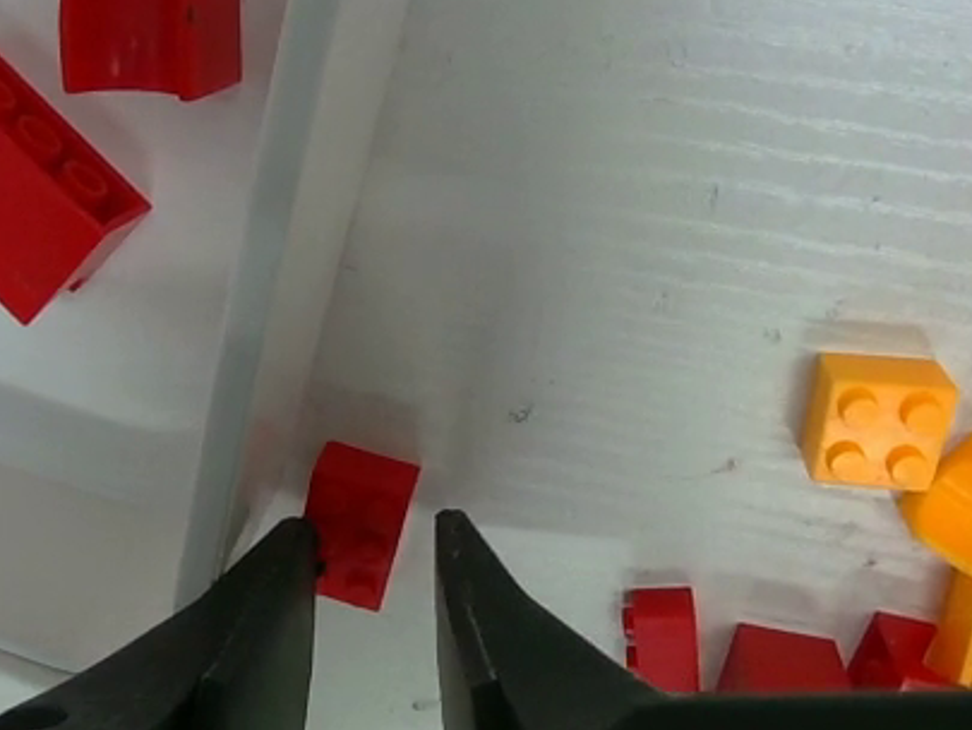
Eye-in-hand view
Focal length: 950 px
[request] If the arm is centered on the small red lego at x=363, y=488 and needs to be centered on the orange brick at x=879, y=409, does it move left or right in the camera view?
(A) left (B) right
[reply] B
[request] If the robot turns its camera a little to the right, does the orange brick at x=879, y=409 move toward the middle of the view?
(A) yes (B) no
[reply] A
